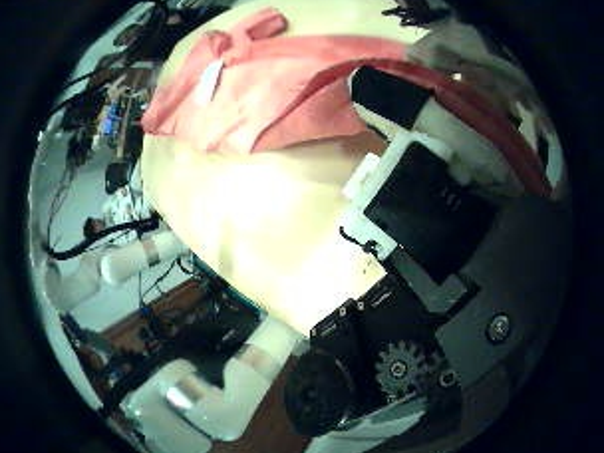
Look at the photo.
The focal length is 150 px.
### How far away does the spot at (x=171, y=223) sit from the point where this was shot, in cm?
39.5 cm.

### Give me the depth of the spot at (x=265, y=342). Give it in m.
0.253 m.

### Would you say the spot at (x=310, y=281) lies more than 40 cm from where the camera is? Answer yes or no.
No.

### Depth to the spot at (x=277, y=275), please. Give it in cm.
26.5 cm.

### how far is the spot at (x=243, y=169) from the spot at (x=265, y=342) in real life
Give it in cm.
33.3 cm.

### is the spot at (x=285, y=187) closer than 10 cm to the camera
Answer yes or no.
No.

